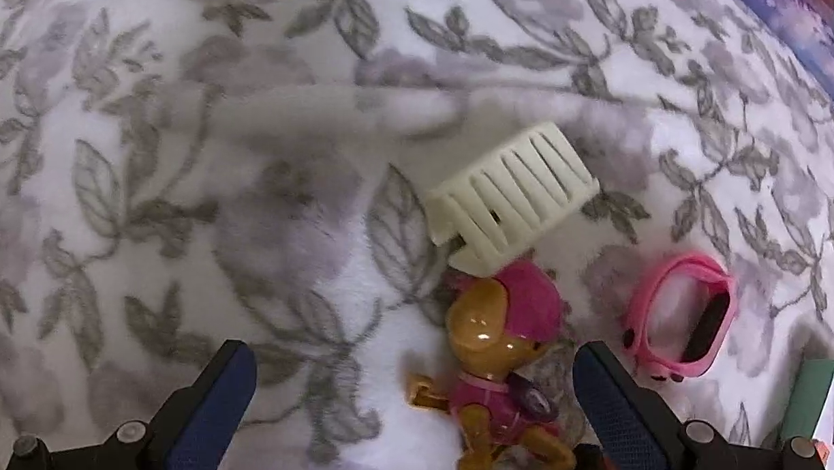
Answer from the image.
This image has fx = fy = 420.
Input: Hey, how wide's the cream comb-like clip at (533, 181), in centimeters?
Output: approx. 2.9 centimeters
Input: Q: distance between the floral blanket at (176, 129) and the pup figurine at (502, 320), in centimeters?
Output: approx. 15.5 centimeters
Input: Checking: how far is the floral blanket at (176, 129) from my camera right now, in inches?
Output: approx. 6.4 inches
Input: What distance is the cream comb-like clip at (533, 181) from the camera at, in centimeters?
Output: approx. 12.4 centimeters
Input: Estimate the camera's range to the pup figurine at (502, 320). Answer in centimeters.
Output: approx. 12.2 centimeters
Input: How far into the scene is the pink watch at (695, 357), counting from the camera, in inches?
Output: approx. 5.9 inches
